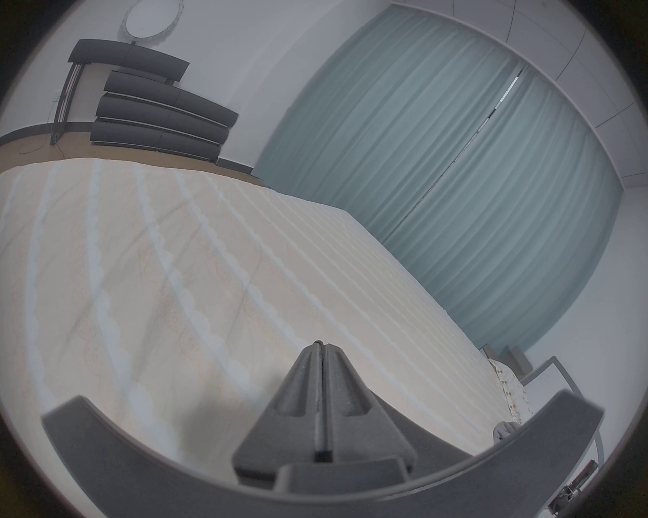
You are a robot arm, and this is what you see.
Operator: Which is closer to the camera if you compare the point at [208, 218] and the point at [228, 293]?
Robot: point at [228, 293]
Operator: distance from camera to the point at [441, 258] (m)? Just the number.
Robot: 1.165
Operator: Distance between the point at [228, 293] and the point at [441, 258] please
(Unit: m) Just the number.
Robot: 1.400
